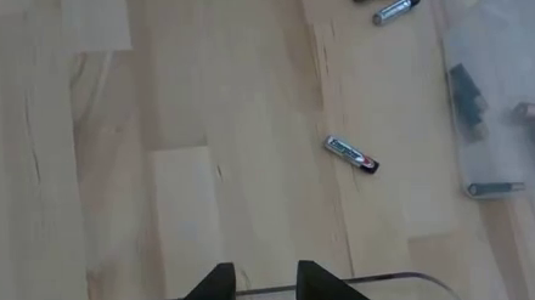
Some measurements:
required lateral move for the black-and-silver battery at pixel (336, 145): right
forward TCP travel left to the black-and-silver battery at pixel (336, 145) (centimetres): 19
